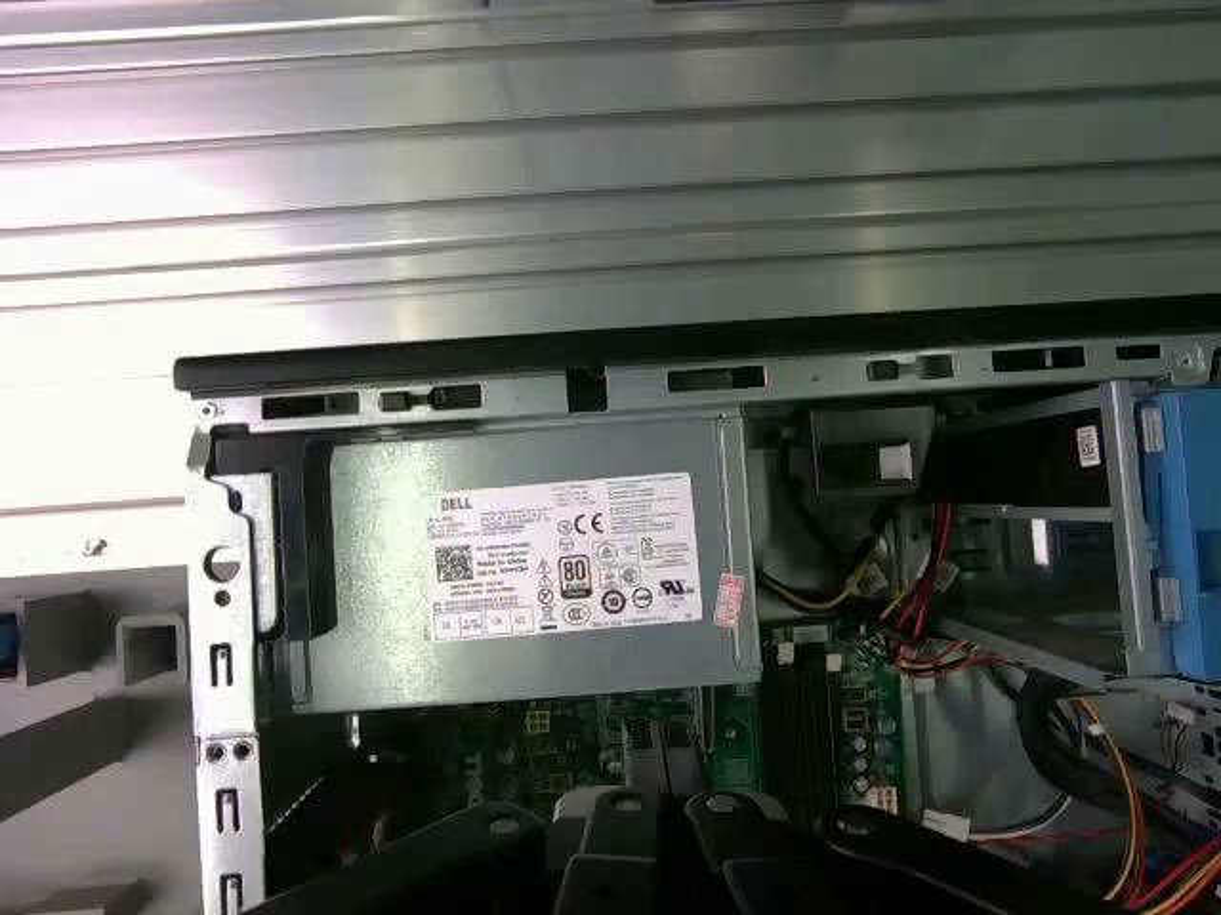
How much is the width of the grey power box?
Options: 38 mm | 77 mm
77 mm
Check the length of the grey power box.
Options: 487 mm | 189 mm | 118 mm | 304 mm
118 mm
